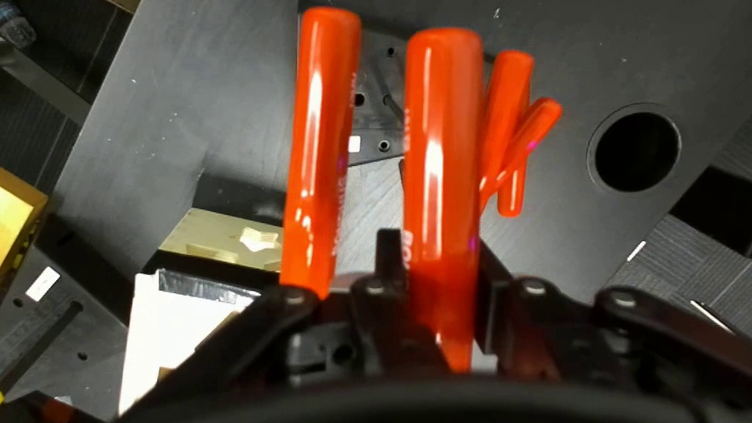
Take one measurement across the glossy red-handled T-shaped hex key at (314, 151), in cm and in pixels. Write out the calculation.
Actual size ≈ 1.7 cm
Edge pixels: (291, 149), (347, 155)
Size in the image = √((347 - 291)² + (155 - 149)²) = 56 px
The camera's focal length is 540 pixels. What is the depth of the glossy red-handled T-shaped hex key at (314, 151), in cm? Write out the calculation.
Distance from the camera = focal length × actual size / size in the image = 540 × 1.7 / 56 = 16.4 cm
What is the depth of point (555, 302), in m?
0.12
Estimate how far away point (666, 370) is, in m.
0.11
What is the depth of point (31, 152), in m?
1.27
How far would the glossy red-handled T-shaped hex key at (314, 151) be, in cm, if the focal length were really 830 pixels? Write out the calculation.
Distance from the camera = focal length × actual size / size in the image = 830 × 1.7 / 56 = 25.2 cm
